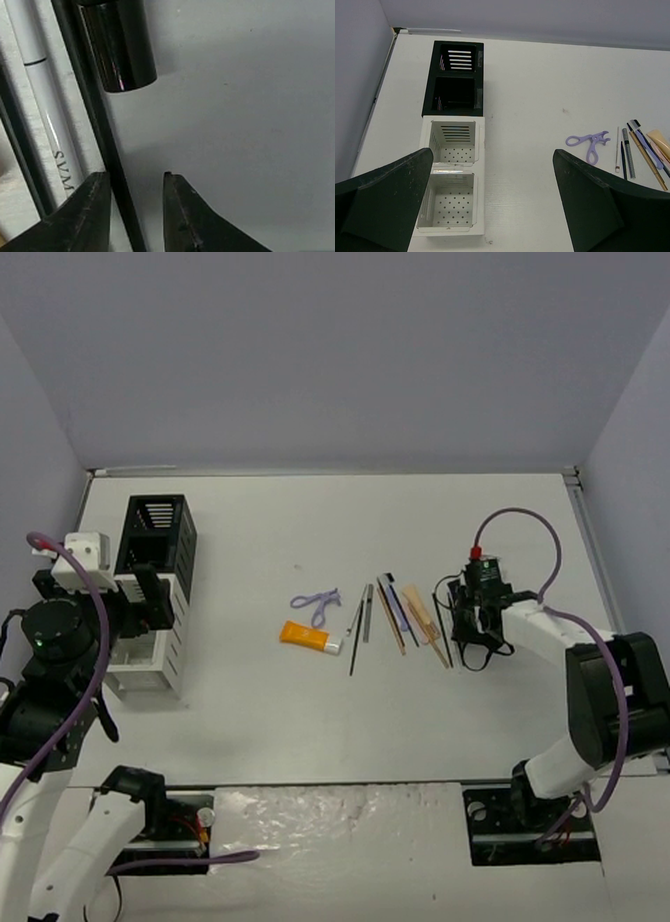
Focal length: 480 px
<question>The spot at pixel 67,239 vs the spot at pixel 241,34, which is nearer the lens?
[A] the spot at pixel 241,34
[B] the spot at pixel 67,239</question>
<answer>B</answer>
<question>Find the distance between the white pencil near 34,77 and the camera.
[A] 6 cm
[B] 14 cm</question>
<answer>B</answer>
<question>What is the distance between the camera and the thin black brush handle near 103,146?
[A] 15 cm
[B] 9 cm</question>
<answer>A</answer>
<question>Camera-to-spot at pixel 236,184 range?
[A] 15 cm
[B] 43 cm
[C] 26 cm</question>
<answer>A</answer>
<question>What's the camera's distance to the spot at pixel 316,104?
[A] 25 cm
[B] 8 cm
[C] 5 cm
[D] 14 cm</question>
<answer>D</answer>
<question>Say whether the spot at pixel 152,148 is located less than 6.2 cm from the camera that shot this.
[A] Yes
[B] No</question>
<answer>B</answer>
